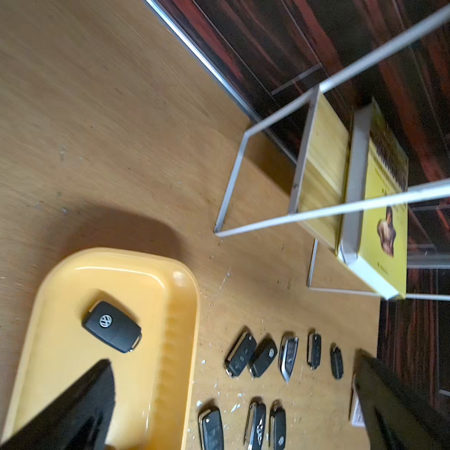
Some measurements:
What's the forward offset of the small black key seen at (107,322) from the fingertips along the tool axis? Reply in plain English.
The small black key seen at (107,322) lies ahead of the gripper tips, along the gripper axis, by 15.0 centimeters.
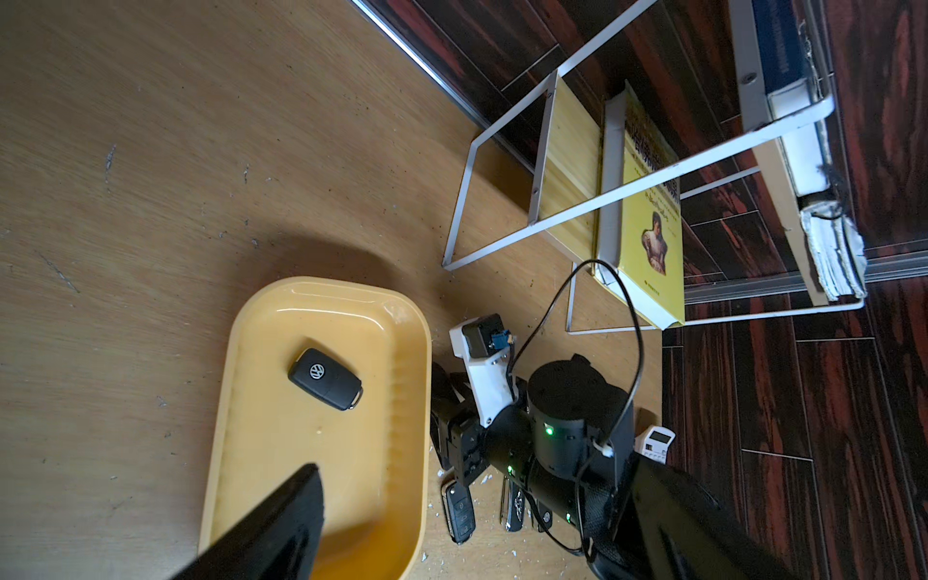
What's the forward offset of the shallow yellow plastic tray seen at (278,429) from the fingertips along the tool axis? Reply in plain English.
The shallow yellow plastic tray seen at (278,429) lies ahead of the gripper tips, along the gripper axis, by 15.0 centimeters.
